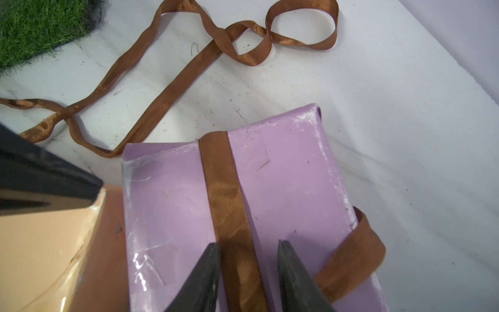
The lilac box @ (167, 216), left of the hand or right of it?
That's left.
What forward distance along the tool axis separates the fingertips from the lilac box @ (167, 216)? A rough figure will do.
The lilac box @ (167, 216) is 1 centimeter ahead.
